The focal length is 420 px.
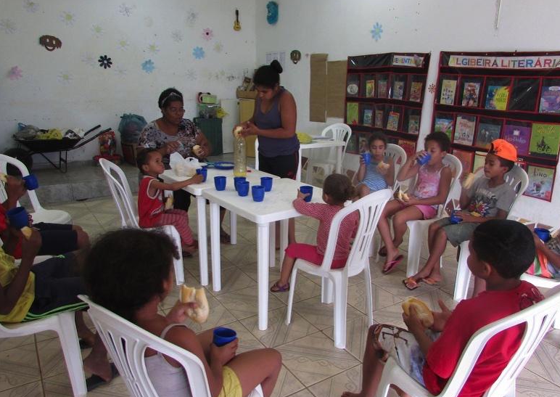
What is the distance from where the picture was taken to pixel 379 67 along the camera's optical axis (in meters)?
4.65

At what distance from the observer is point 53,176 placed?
5.05m

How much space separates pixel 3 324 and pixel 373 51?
4333mm

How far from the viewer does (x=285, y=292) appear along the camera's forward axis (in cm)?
271

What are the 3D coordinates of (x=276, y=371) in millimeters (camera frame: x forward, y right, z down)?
(1428, -14, 592)

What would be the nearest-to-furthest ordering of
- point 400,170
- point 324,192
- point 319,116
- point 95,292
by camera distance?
point 95,292 < point 324,192 < point 400,170 < point 319,116

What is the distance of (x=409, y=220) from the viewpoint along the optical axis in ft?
9.74

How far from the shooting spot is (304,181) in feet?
18.2

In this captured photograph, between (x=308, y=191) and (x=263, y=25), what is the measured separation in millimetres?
4993

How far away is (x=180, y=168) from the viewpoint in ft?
9.33

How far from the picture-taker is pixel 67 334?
67.6 inches

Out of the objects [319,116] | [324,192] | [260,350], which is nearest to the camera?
[260,350]

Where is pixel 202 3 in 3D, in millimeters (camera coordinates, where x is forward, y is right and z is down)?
(6260, -1161, -2922)

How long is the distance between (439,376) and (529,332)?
1.00ft

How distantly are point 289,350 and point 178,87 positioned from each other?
16.8 feet

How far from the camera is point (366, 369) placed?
162 cm

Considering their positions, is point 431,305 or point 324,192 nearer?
point 324,192

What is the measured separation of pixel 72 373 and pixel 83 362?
0.14 m

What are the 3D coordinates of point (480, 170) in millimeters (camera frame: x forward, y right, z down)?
(3067, 1477, -203)

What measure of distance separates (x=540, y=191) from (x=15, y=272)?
3.67 m

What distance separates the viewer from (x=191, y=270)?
3.07 meters

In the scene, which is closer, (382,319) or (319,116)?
(382,319)

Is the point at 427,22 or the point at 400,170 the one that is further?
the point at 427,22
